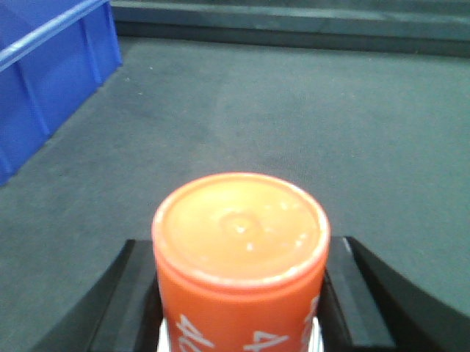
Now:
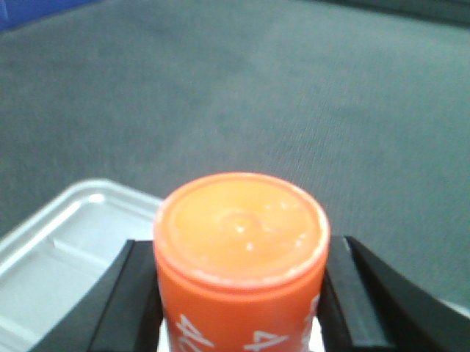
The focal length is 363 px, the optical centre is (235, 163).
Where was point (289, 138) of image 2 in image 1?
hidden
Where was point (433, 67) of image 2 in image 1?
[330, 105]
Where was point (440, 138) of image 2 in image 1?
[324, 169]
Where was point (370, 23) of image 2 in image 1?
[291, 65]
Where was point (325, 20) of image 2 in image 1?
[258, 71]
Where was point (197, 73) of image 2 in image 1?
[179, 149]
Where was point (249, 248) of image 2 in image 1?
moved
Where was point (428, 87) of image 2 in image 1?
[323, 126]
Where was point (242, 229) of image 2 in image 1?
moved
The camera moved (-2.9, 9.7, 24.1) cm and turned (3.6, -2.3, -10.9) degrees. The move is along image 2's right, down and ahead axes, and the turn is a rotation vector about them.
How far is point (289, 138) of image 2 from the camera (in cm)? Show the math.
Match in image 1: hidden, so can't triangulate
Depth by eye ~ 30.9 cm
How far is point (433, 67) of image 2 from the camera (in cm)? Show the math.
Match in image 1: (330, 105)
Lens distortion: small
Without the rotation = (330, 105) rotated by (-3.6, 2.3, 10.9) degrees = (352, 148)
Disparity in x = 352 - 433 = -81 px
Pixels from centre = 352 - 235 = 117 px
Depth = (focal length * move right - pixels from centre * move ahead) / disparity = (363 * (-2.9) - 117 * 24.1) / (-81) = (-1052.7 - 2819.7) / (-81) = -3872.4 / (-81) = 47.8 cm
